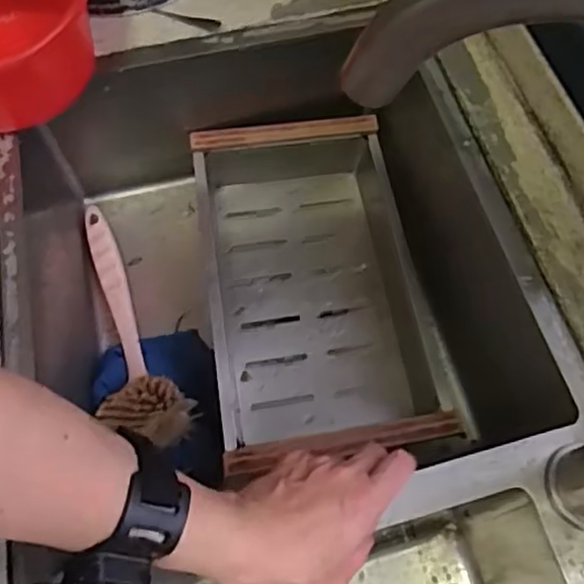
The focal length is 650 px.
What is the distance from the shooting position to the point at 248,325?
68.1cm

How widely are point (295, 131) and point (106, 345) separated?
0.955 ft

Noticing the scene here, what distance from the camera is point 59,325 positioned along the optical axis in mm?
634

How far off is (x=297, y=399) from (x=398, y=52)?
1.580 ft

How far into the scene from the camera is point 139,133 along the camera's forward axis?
65.0cm

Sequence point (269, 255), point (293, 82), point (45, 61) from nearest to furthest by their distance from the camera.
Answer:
point (45, 61) → point (293, 82) → point (269, 255)

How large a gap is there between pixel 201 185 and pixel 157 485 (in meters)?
0.438

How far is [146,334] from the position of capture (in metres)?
0.684

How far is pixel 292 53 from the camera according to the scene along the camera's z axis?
594 millimetres

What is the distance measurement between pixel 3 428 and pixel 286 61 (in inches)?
17.31

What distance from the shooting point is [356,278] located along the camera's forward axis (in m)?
0.705

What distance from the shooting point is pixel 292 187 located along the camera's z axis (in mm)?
733

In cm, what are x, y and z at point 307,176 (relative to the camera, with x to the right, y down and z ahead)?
(1.8, -13.6, 73.4)

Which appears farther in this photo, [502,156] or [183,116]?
[183,116]

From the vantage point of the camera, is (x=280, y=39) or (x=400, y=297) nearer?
(x=280, y=39)

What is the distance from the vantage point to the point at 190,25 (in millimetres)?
581

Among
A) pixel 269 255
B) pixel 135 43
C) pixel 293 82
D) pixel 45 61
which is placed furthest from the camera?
pixel 269 255

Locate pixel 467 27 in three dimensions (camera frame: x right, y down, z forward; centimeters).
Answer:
(5.2, -7.8, 18.2)

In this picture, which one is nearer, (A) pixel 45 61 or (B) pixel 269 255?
(A) pixel 45 61

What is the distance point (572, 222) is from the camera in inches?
20.07

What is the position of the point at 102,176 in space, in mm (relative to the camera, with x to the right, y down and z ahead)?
(-205, -128, 692)

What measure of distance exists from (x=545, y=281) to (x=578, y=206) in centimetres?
7.3

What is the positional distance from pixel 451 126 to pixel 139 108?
29.8 centimetres
